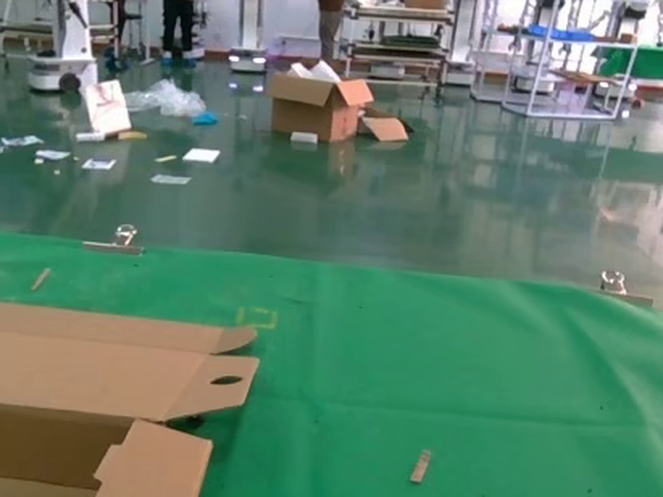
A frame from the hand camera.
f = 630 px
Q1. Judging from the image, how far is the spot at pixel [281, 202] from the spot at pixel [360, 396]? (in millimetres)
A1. 2813

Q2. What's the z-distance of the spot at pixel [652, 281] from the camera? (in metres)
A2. 2.641

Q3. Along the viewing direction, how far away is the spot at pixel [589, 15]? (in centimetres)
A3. 525.4

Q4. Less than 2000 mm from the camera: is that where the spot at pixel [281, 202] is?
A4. No.

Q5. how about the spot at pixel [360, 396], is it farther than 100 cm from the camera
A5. No.

